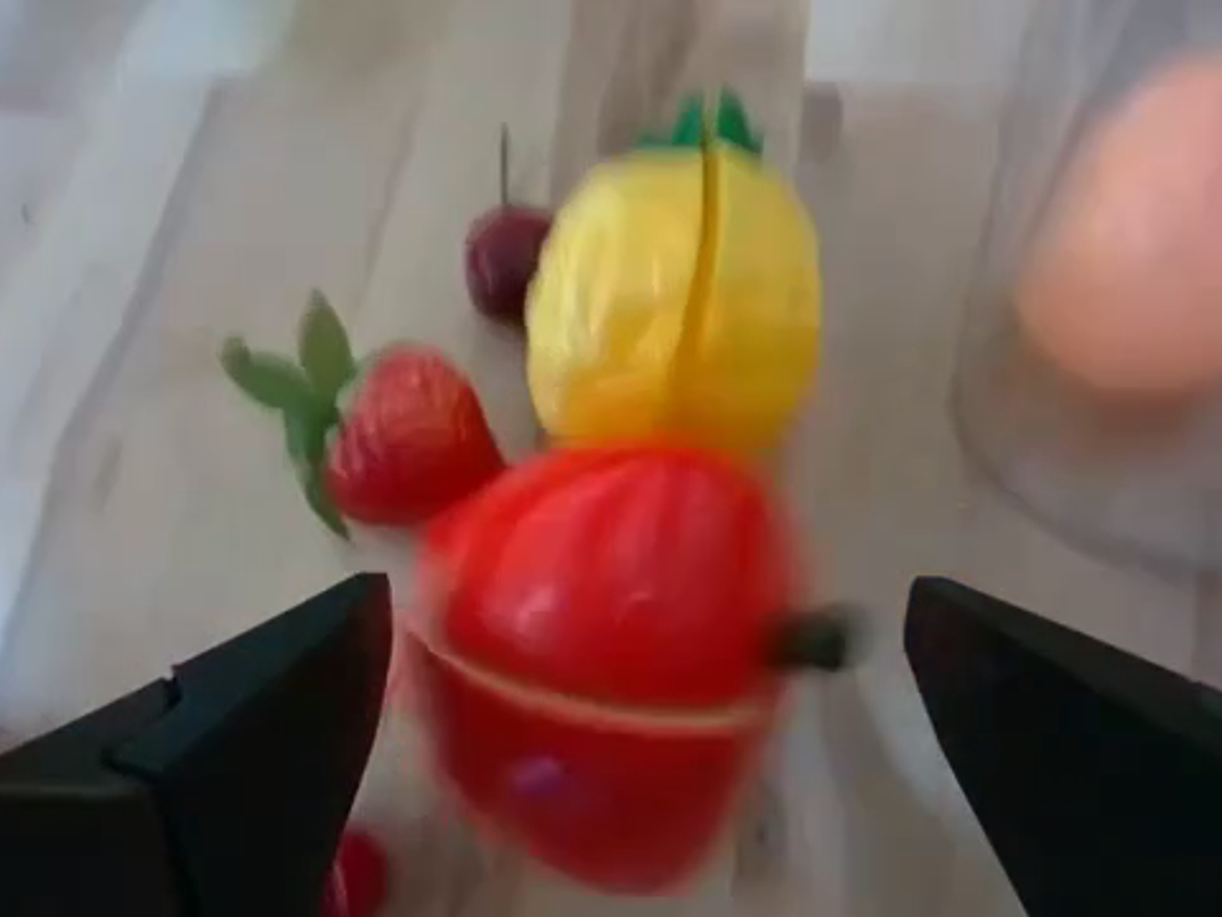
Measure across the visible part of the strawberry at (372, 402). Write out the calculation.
Real size ≈ 3.1 cm
Opposite edges: (291, 454), (443, 358)
Size in the image = √((443 − 291)² + (454 − 358)²) = 180 px
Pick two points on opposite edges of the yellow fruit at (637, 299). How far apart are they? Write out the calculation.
Real size ≈ 4.5 cm
Opposite edges: (530, 299), (818, 299)
Size in the image = 818 − 530 = 288 px
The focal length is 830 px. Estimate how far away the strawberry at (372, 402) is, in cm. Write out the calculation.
Depth = focal length × real size ÷ size in the image = 830 × 3.1 ÷ 180 = 14.3 cm
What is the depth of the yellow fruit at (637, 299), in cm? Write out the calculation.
Depth = focal length × real size ÷ size in the image = 830 × 4.5 ÷ 288 = 13.0 cm
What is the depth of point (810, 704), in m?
0.136
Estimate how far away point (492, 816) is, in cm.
10.3
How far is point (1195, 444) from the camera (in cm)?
14.3
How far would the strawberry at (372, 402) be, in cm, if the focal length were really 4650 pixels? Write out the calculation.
Depth = focal length × real size ÷ size in the image = 4650 × 3.1 ÷ 180 = 80.1 cm
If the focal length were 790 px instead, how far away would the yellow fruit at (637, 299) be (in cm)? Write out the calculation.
Depth = focal length × real size ÷ size in the image = 790 × 4.5 ÷ 288 = 12.3 cm
